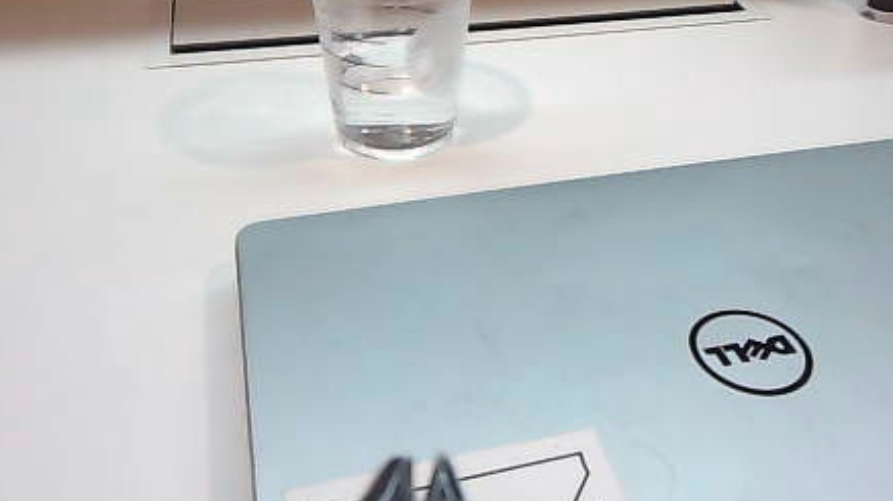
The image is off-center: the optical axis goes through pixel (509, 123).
Operator: Relative to the point where the closed fingertips meet, find the position of the laptop along the camera axes x right, y down, z forward. Give the answer in cm.
Robot: [12.1, 4.5, 20.8]
